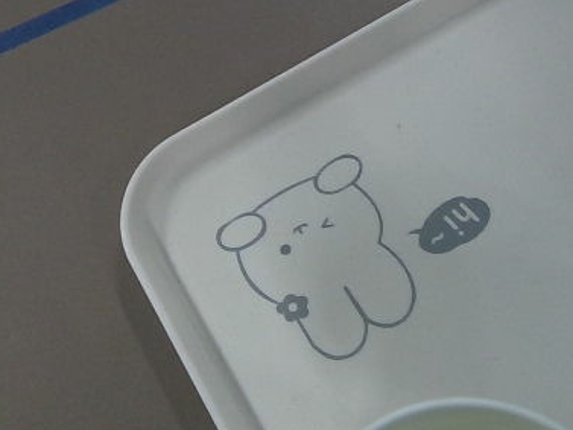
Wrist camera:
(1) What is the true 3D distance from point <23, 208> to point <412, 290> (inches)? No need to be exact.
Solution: 6
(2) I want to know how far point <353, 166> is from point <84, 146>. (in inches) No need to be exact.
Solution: 4
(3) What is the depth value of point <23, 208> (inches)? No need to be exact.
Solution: 10
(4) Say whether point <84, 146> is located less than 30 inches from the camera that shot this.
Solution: Yes.
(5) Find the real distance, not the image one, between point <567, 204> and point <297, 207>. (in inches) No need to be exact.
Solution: 4
